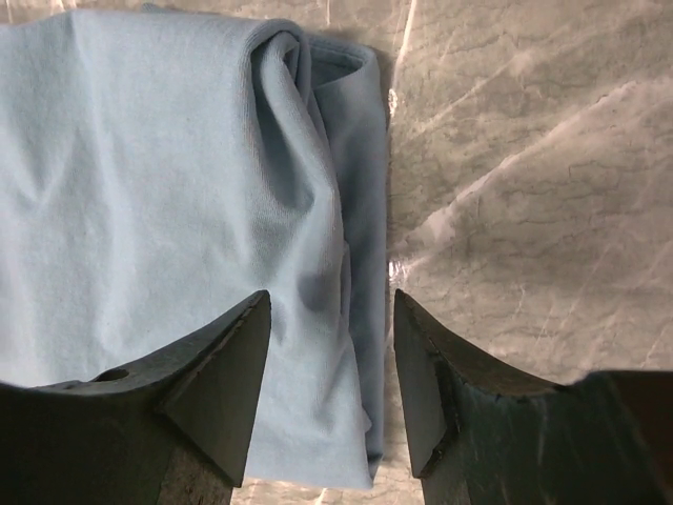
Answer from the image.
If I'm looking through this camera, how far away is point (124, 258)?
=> 0.199 meters.
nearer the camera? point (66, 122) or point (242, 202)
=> Point (242, 202).
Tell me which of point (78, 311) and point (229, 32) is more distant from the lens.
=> Point (78, 311).
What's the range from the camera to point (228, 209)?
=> 0.164 meters.
